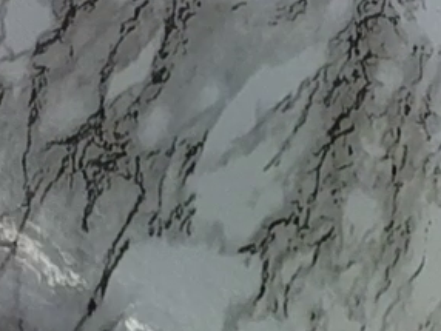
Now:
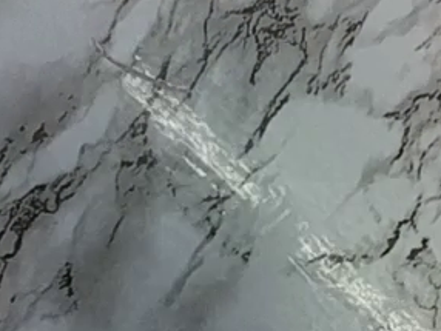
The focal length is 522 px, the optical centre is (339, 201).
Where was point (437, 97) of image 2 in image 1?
[293, 221]
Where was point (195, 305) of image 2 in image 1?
out of view
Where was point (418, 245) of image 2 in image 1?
out of view
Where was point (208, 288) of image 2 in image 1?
out of view
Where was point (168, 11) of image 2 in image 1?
out of view
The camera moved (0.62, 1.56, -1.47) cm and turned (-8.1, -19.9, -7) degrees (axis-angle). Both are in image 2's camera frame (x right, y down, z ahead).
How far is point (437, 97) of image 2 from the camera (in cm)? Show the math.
Match in image 1: (293, 221)
Lens distortion: small
Corrected for the turn = (293, 221) rotated by (8.1, 19.9, 7) degrees = (480, 151)
Disparity in y = 151 - 97 = 54 px
Pixels from centre = 151 - 201 = -50 px
Depth = (focal length × move down - pixels from centre × move ahead) / disparity = (522 × 1.56 - (-50) × (-1.47)) / 54 = (814.32 - 73.5) / 54 = 740.82 / 54 = 13.7 cm
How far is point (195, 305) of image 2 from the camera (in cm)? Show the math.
Match in image 1: out of view, so can't triangulate
Depth ≈ 11.6 cm
